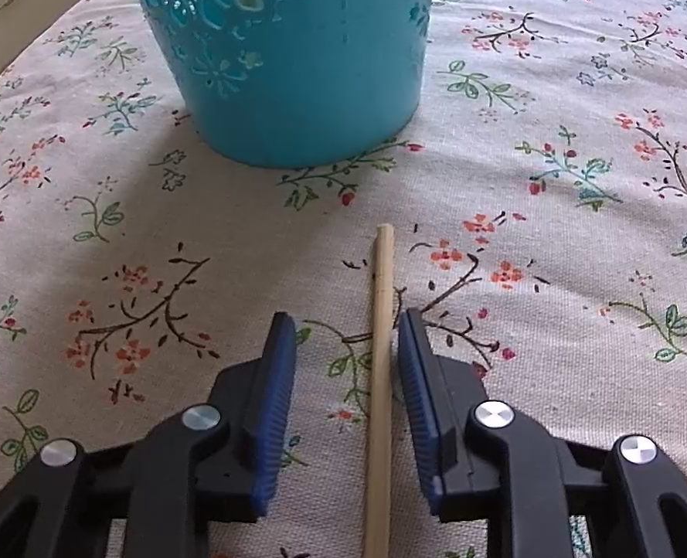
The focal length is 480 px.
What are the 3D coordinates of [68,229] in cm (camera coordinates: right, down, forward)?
(-10.6, -1.6, 16.1)

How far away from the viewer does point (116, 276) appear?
5.83 inches

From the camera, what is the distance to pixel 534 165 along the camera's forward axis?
6.27 inches

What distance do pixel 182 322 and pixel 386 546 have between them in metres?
0.09

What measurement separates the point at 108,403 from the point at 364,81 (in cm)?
12.7

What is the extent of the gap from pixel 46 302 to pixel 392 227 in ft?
0.40

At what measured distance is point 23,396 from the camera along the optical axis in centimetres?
12.4

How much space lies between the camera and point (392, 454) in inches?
4.45

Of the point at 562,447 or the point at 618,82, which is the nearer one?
the point at 562,447

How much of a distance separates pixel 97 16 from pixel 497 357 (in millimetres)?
317

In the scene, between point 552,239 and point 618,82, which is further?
point 618,82

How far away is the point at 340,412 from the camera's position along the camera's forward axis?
12.0 centimetres

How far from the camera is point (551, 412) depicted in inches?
4.45

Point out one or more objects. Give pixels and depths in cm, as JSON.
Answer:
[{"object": "tablecloth", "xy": [620, 236], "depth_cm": 14.0}, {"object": "chopstick", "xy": [378, 414], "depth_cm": 11.8}]

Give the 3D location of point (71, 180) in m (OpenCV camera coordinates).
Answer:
(-0.116, -0.038, 0.176)

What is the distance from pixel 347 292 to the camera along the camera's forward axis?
5.51 inches

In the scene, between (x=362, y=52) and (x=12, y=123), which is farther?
(x=12, y=123)

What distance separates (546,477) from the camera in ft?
0.21
